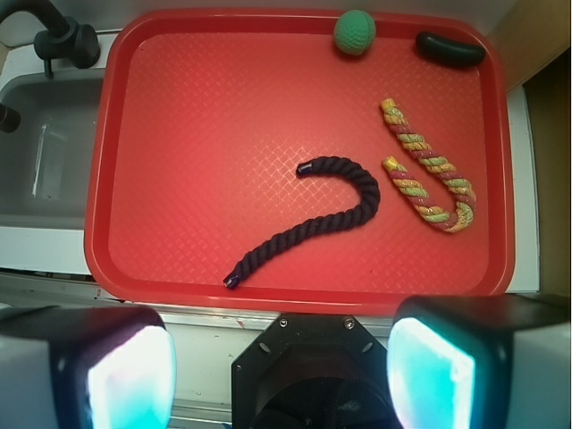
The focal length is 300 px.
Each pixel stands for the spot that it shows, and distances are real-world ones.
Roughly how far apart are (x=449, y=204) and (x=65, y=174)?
0.400 meters

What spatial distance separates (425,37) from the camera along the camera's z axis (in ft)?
0.940

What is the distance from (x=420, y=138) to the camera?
10.87 inches

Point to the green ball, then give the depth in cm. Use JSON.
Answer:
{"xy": [355, 32], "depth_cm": 27.8}

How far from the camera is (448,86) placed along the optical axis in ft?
0.973

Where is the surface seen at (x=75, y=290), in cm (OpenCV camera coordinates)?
(-20.1, 7.4, 29.1)

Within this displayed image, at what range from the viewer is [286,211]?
286mm

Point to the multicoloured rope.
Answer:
(459,186)

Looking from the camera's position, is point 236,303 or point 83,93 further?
point 83,93

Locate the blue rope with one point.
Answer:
(318,226)

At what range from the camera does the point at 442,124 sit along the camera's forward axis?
291 mm

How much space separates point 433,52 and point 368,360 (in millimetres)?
310

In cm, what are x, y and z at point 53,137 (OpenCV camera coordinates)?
(-24.6, -9.2, 31.5)

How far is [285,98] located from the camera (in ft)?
0.978

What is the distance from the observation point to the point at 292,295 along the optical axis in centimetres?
27.4

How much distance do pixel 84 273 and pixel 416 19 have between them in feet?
1.421

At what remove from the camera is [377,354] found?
256 mm

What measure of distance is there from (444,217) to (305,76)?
19.5 cm

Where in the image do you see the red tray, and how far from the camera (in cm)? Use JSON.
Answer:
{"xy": [180, 135], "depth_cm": 29.7}
